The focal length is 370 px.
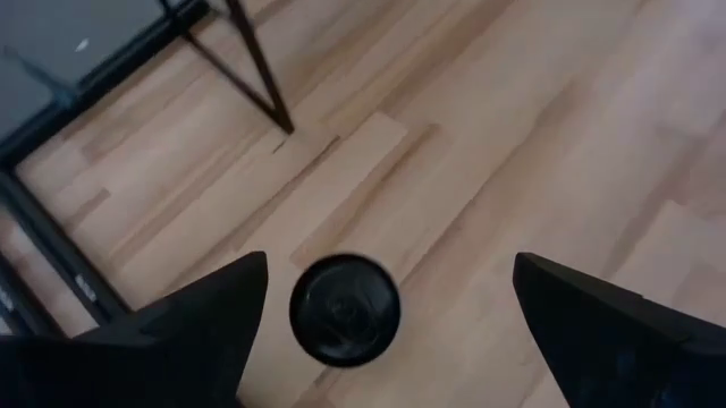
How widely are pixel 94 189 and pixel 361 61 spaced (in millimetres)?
312

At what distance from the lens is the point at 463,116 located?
0.388 m

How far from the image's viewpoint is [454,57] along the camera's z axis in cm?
41.2

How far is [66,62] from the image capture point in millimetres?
411

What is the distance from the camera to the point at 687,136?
37.4cm

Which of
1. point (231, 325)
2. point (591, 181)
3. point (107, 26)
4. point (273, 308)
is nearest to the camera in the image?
point (231, 325)

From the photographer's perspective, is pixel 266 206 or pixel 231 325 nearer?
pixel 231 325

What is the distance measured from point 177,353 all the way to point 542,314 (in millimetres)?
83

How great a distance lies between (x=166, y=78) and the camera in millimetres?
413

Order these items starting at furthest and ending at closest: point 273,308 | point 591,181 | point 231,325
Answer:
point 591,181, point 273,308, point 231,325

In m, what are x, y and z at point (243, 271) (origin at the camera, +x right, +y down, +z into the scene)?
(-0.029, 0.015, 0.087)

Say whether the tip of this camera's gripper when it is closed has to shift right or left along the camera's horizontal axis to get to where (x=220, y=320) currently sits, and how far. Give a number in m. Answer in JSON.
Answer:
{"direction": "left", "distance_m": 0.041}

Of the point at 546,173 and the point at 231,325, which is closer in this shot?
the point at 231,325

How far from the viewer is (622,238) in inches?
13.53

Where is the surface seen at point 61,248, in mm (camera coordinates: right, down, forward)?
(-285, 38, 341)

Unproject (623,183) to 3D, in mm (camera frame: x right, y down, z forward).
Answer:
(256, -25, 361)

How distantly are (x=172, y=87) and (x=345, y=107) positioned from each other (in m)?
0.196

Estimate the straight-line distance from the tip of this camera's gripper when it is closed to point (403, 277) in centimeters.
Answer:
23.4

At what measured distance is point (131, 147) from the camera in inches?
15.21

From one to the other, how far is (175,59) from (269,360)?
1.147 ft

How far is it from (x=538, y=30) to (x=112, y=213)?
0.503 meters

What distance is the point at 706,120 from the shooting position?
379mm

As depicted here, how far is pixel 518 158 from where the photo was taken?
14.63 inches

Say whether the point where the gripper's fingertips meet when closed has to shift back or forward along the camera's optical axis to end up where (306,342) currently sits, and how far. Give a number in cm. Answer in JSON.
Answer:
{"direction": "forward", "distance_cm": 6.6}

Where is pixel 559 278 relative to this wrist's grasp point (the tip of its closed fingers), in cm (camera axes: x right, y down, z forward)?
(3.6, -0.2, -2.3)

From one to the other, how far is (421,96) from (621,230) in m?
0.237
